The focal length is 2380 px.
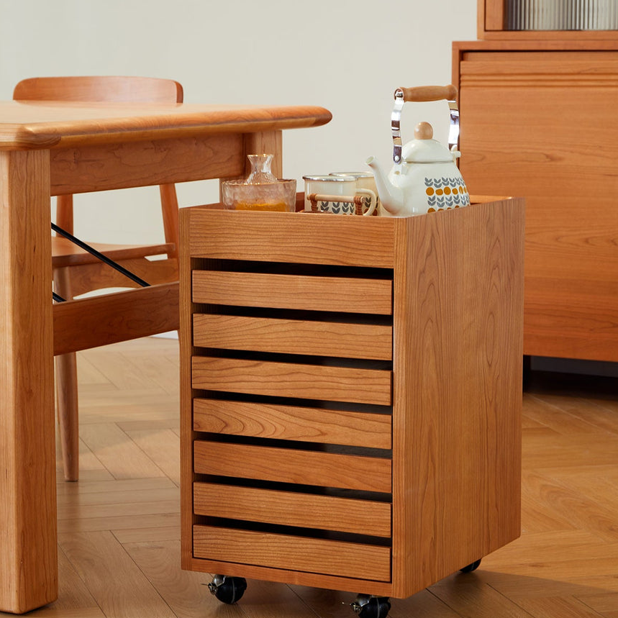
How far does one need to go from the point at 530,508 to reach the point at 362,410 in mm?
1301

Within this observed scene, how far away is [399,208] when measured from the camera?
11.3ft

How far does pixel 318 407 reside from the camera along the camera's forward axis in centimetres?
338

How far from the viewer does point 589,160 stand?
19.5ft

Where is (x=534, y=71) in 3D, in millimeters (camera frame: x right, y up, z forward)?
(567, 596, 5981)

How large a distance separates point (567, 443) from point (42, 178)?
227cm

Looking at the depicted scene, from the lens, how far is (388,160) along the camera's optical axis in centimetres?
720

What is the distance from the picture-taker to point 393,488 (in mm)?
3286

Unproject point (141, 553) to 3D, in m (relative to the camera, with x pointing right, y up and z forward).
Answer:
(-0.29, -0.42, 4.10)

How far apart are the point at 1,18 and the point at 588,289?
2806 mm

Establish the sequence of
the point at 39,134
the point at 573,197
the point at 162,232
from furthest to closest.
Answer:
the point at 162,232 > the point at 573,197 > the point at 39,134

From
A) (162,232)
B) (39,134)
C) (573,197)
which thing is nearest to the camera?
(39,134)

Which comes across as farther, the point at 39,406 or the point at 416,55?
the point at 416,55

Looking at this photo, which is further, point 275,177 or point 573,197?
point 573,197

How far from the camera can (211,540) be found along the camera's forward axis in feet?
11.6

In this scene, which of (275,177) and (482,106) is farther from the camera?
(482,106)

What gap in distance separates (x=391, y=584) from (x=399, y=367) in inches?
12.8

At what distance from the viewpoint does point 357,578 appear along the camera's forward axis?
3379 mm

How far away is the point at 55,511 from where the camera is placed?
11.8 ft

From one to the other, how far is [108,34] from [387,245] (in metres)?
4.68

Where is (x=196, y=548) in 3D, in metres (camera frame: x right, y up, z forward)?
(-0.17, -0.36, 3.56)

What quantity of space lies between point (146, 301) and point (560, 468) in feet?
4.02

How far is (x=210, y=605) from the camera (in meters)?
3.65
